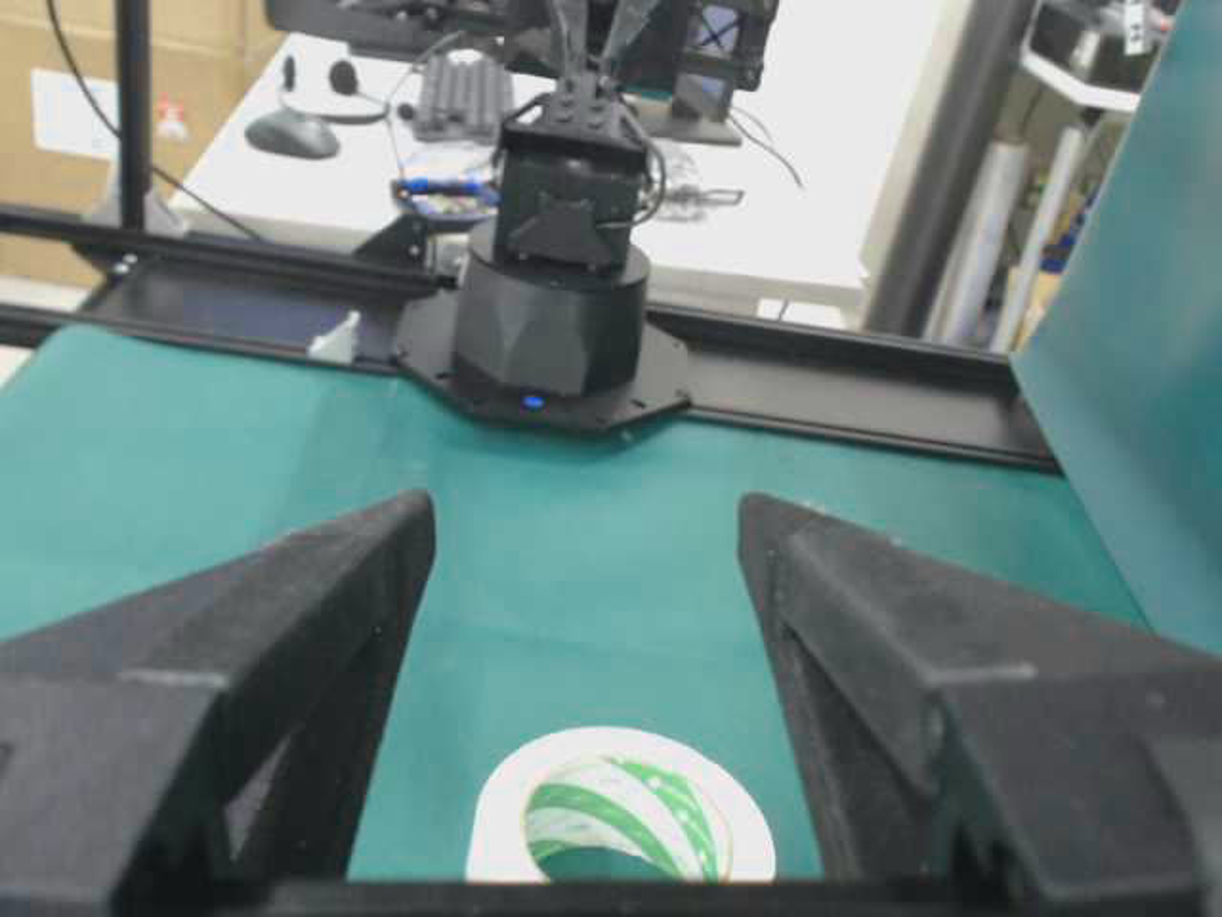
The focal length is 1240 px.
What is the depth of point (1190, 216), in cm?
79.3
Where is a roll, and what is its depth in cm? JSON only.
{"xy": [621, 810], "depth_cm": 50.1}
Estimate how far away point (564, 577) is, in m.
0.675
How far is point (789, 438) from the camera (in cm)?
86.7
